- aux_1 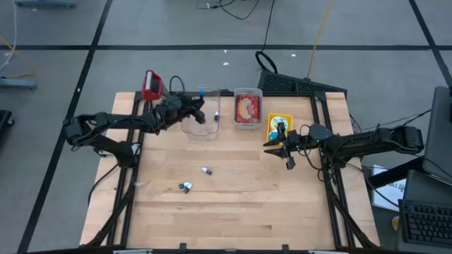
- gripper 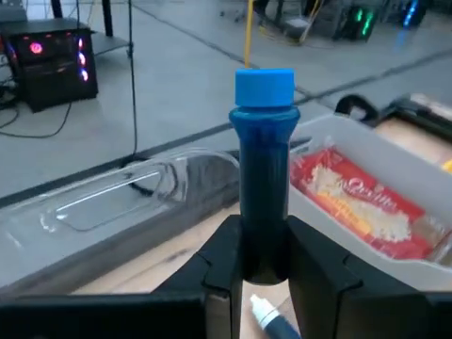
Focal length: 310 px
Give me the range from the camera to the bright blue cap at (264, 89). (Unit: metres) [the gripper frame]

About 0.081 m.

